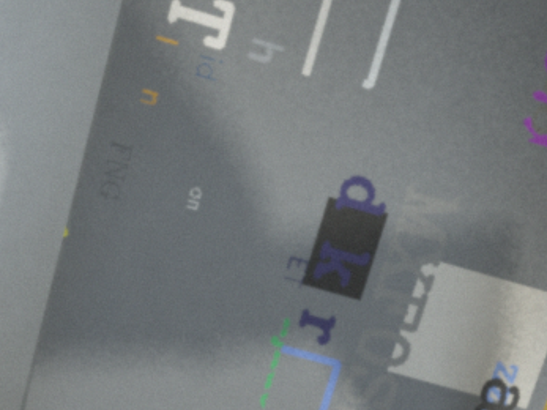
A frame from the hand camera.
Of the spot at pixel <432, 256> and the spot at pixel <35, 218>, the one in front from the camera's view is the spot at pixel <432, 256>.
Seen from the camera, the spot at pixel <0, 308> lies at a depth of 15.9 cm.
The distance between the lens and the box at pixel <369, 218> is 11.3 cm.
Measured from the camera, the spot at pixel <470, 306> is 11.5 cm away.
